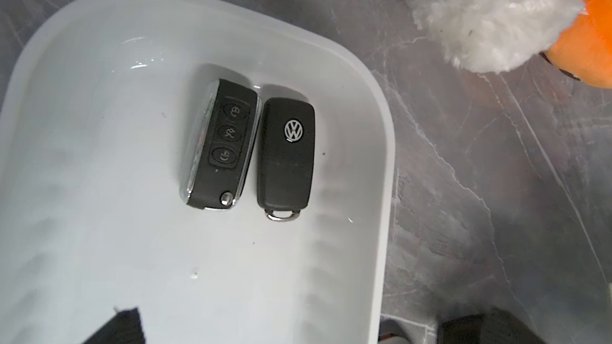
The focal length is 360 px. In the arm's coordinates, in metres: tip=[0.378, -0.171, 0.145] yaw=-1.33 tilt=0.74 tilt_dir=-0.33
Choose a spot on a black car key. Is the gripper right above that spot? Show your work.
Black car key: at (285, 147)
Where the gripper would land: (224, 246)
Gap right in the picture ≈ 0.030 m
Gap up in the picture ≈ 0.053 m
Picture right, in the arm's axes = (cos(yaw), sin(yaw)) = (cos(-1.33), sin(-1.33)) = (0.238, -0.971)
Picture up, in the arm's axes = (-sin(yaw), cos(yaw)) = (0.971, 0.238)
Move = gap right × picture right + gap up × picture up = 0.030 × (0.238, -0.971) + 0.053 × (0.971, 0.238) = (0.059, -0.017) m
Goal = tip + move = (0.378, -0.171) + (0.059, -0.017) = (0.437, -0.188) m
Length of the move = √(0.059² + (-0.017)²) = 0.061 m
Lined up (within 0.02 m)? 0.061 ≥ 0.02, so no
